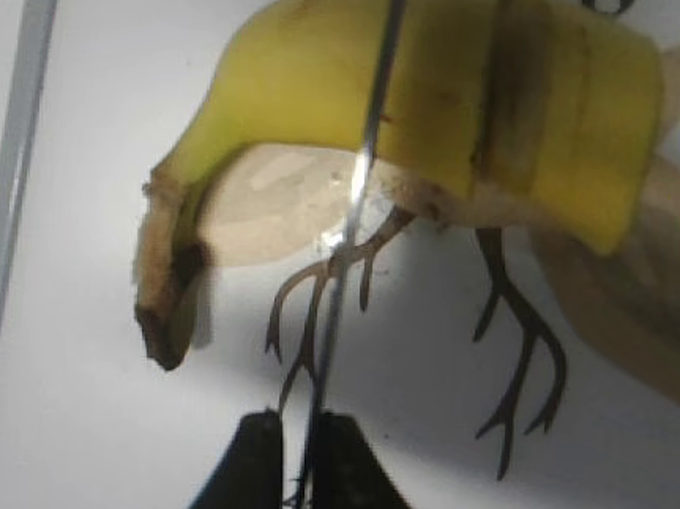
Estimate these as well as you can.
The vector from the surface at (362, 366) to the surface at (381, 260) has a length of 2.6 cm.
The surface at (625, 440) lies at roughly 18.1 cm from the camera.
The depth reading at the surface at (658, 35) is 17.1 cm.
